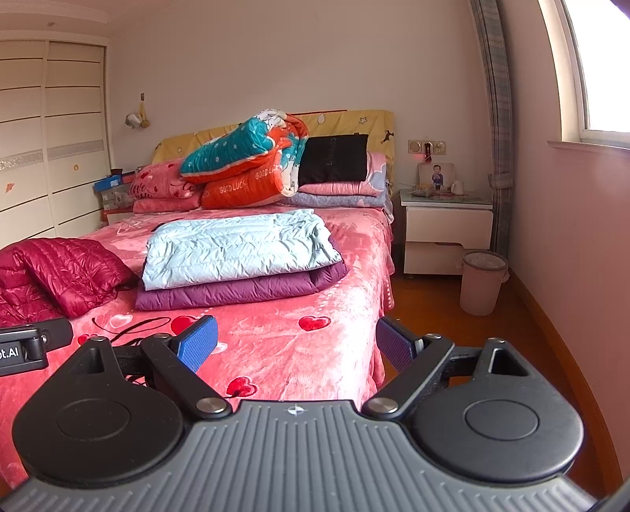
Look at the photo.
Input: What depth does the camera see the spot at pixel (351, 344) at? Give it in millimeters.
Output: 558 millimeters
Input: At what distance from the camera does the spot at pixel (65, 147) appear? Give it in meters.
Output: 1.987 meters
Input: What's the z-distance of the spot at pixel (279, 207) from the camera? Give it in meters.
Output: 1.676 meters
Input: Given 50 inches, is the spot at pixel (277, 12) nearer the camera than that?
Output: No
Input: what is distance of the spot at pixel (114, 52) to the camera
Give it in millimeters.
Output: 2210 millimeters
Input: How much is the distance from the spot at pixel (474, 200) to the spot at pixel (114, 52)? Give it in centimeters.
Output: 376.7 centimeters
